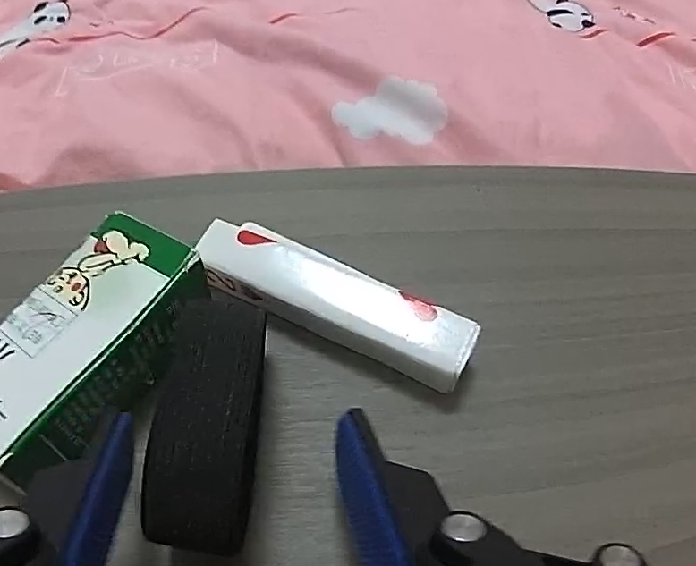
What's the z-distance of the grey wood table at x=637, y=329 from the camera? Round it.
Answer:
7 inches
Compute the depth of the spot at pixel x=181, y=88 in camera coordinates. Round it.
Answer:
15 inches
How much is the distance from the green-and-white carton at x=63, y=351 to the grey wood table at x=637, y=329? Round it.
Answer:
7 inches
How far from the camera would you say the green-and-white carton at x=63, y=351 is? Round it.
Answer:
5 inches
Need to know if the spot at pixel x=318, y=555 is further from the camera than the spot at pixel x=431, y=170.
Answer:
no
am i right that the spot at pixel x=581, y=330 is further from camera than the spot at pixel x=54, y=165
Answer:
no
